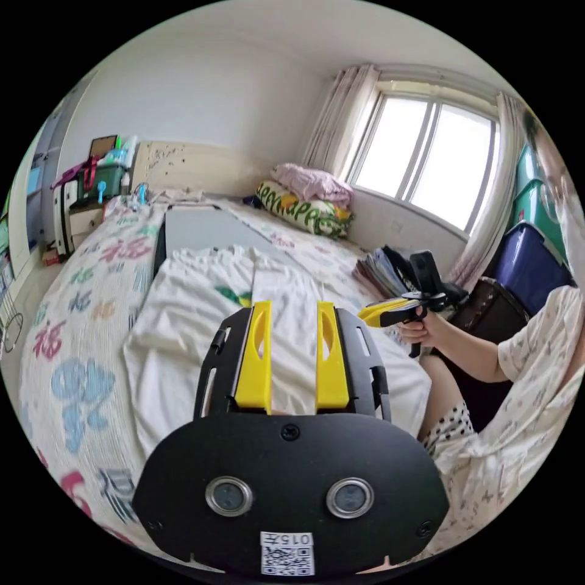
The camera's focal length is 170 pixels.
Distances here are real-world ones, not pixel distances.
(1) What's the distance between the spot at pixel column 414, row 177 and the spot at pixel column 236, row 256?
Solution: 7.4 feet.
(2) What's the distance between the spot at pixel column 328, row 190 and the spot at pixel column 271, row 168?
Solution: 4.6 feet.
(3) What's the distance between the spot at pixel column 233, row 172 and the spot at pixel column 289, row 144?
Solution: 3.6 feet.
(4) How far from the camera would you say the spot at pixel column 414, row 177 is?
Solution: 4.7 feet.
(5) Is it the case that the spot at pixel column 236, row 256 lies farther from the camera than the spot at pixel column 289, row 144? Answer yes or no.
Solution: No.
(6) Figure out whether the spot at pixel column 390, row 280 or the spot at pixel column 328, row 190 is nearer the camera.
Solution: The spot at pixel column 390, row 280.
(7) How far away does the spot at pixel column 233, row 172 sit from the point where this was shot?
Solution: 6.4 feet.
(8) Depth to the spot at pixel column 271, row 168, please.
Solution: 7.4 feet.
